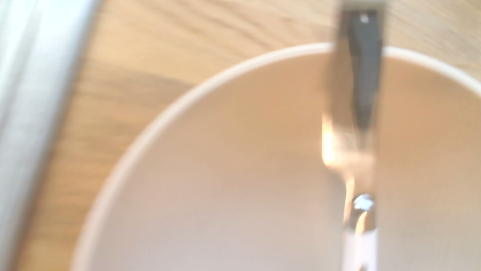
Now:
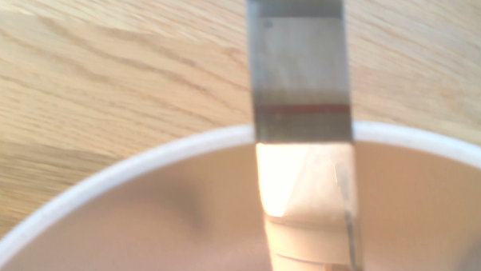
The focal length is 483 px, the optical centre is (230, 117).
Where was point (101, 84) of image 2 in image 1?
[195, 34]
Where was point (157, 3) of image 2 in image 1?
out of view
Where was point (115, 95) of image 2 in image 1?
[204, 43]
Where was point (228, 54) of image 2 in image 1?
[284, 22]
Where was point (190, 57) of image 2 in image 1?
[258, 21]
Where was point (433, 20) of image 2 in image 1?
[426, 12]
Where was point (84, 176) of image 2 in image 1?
[178, 96]
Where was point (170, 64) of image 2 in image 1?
[244, 25]
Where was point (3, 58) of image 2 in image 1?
[129, 10]
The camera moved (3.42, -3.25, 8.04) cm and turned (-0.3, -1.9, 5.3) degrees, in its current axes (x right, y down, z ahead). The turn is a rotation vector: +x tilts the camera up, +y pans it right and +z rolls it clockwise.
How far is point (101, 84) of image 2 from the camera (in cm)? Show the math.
In image 1: (195, 34)
Lens distortion: small
With the camera's turn undone = (195, 34) rotated by (0.3, 1.9, -5.3) degrees = (203, 34)
Parallax in x = 203 - 101 = 102 px
Pixels from centre = 203 - 230 = -27 px
Depth = (focal length × move right - pixels from centre × move ahead) / parallax = (483 × 3.42 - (-27) × 8.04) / 102 = (1651.86 - (-217.08)) / 102 = 1868.94 / 102 = 18.3 cm
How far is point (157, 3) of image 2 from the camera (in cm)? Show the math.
In image 1: out of view, so can't triangulate
Depth by eye ≈ 18.4 cm
